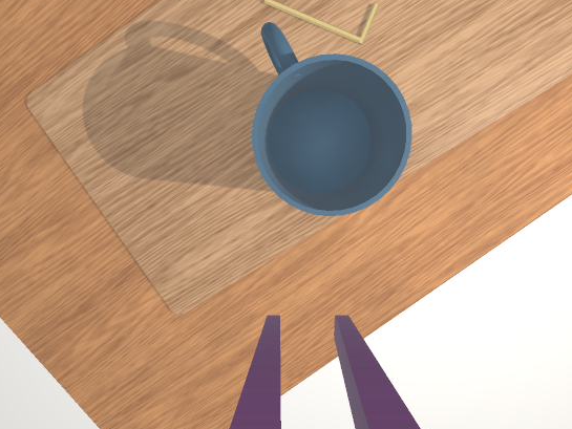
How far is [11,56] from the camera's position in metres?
0.30

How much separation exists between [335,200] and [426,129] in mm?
108

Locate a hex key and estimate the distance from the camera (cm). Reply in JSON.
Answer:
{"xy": [325, 24], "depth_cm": 28.9}

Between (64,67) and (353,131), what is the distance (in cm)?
23.1

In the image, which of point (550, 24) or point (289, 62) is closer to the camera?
point (289, 62)

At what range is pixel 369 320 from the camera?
13.04 inches

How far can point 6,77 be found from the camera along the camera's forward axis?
305 millimetres

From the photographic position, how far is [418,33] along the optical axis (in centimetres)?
29.2

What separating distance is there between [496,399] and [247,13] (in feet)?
4.19

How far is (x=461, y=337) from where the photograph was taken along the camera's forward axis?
1.12 metres

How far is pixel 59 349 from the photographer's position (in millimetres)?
340

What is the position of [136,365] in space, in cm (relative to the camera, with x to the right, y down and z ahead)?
(-13.0, 13.2, 34.1)

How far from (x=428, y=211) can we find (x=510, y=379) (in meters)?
1.09

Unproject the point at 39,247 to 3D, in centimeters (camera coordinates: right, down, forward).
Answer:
(-20.7, 2.7, 32.6)

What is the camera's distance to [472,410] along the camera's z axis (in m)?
1.16

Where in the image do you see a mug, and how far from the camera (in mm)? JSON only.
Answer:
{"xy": [329, 130], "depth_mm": 301}

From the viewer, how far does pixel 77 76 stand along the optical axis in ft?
0.99

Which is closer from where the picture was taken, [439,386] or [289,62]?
[289,62]
